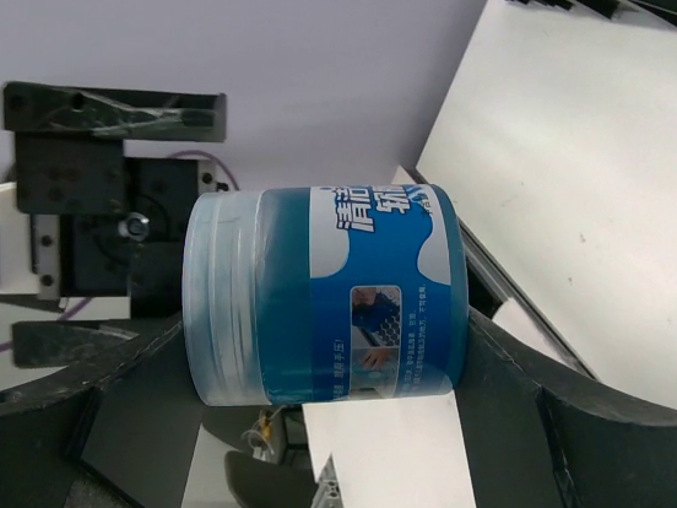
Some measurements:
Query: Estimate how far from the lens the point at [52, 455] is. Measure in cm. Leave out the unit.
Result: 6.8
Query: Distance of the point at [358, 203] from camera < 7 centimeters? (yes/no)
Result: no
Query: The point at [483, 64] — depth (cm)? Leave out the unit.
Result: 66.3
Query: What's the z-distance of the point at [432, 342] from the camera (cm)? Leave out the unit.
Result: 11.4
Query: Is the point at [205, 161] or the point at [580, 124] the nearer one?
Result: point at [205, 161]
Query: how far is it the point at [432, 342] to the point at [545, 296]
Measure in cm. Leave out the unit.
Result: 40.5
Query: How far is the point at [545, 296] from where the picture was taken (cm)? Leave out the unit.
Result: 47.4
